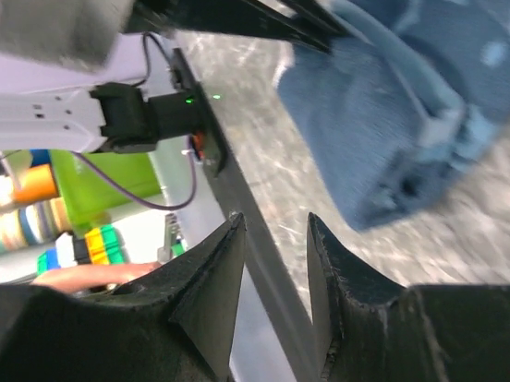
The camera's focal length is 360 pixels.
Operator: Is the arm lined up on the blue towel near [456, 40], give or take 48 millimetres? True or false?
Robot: False.
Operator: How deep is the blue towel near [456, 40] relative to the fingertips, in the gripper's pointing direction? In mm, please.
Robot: Approx. 71 millimetres.
